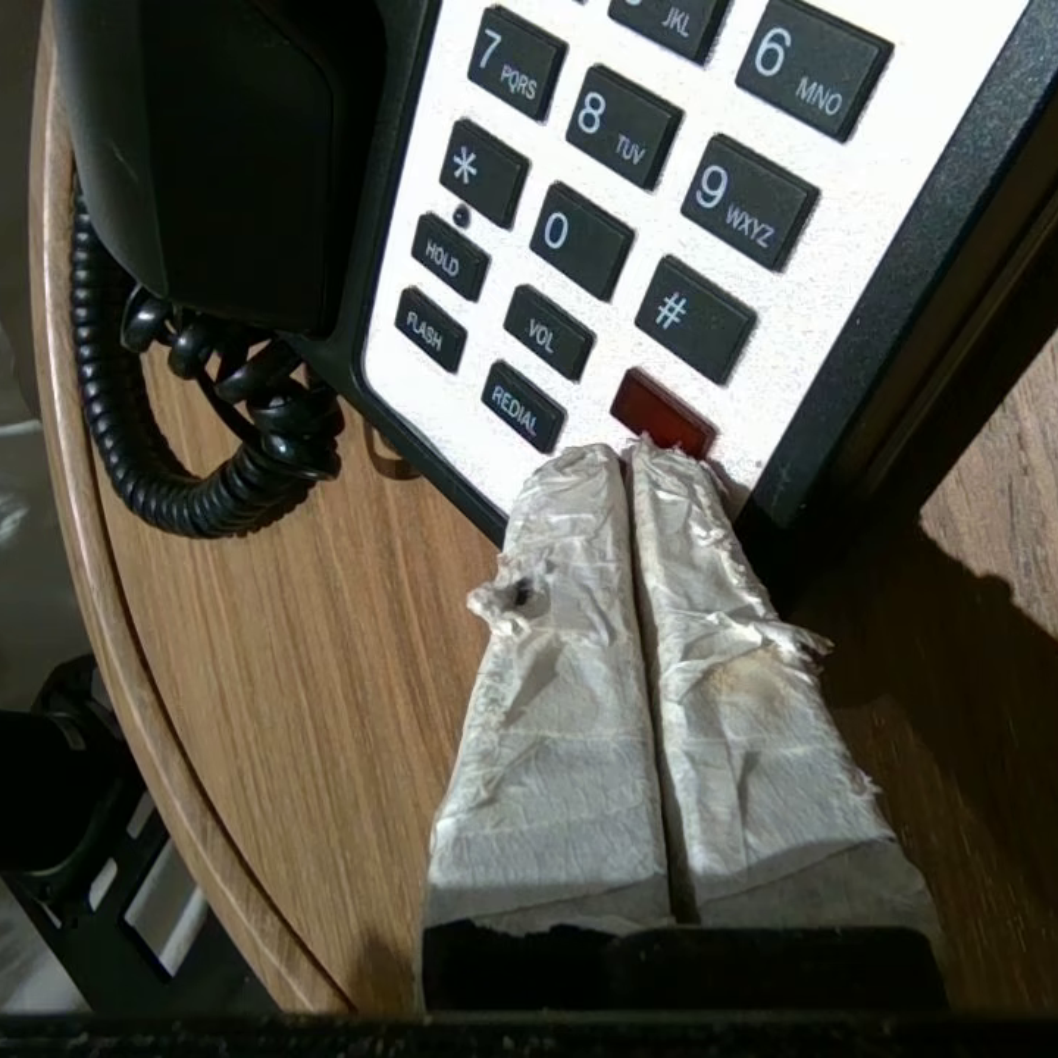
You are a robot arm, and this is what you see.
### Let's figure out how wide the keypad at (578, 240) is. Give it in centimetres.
1.0

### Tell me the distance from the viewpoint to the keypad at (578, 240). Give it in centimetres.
12.4

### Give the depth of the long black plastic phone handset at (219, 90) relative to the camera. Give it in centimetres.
13.4

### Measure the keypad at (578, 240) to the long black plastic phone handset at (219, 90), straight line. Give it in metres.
0.058

